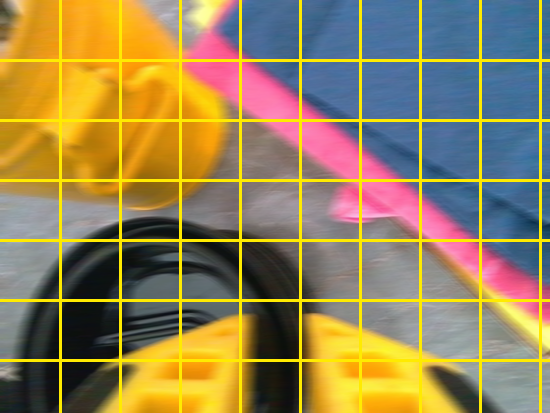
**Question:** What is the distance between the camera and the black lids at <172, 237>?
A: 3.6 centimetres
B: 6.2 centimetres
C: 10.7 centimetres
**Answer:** C

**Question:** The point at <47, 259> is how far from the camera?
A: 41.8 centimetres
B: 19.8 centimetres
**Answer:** B

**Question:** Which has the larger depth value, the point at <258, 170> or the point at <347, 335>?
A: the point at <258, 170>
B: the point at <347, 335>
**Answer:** A

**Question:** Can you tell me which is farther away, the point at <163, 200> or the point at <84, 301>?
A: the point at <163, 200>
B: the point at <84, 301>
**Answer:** A

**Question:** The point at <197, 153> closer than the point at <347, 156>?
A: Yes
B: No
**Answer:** B

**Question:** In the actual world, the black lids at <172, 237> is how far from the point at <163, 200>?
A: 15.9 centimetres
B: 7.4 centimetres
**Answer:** B

